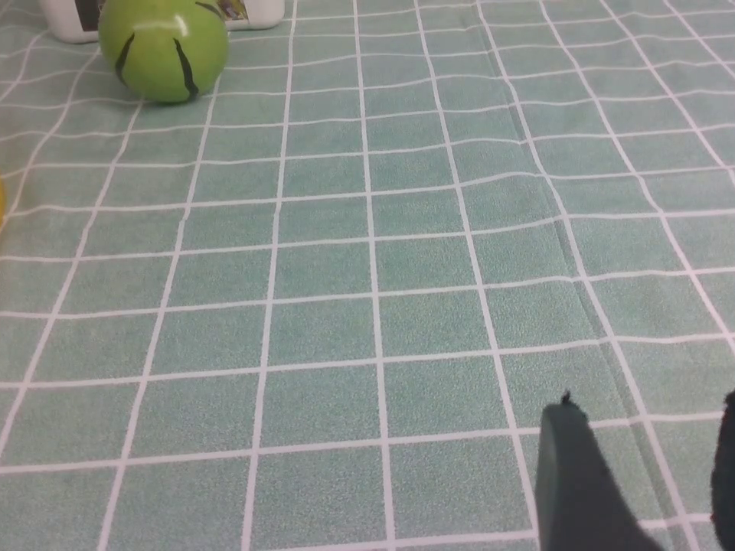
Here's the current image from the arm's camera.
(1) how far away is the spot at <707, 34> from the camera in this shot
Give it in cm. A rough figure will do.
Solution: 49 cm.
(2) How far does the camera sit from the spot at <162, 178> (cm)? A rough figure will do.
Solution: 39 cm.
(3) Could you work out the distance between the spot at <383, 35> and the spot at <680, 271> (cm)? A rough figure will do.
Solution: 30 cm.
(4) Say how much deeper the spot at <383, 35> sits than the spot at <391, 163>. Give it in cm. A rough figure will do.
Solution: 12 cm.
(5) Looking at this photo, is the spot at <604, 483> or the spot at <312, 187> farther from where the picture was taken?
Solution: The spot at <312, 187>.
(6) What's the z-distance of the spot at <680, 271> from the camera (cm)? A rough figure will do.
Solution: 31 cm.
(7) Distance of the spot at <604, 483> relative to the spot at <312, 187> (cm)? A rough figure will do.
Solution: 31 cm.
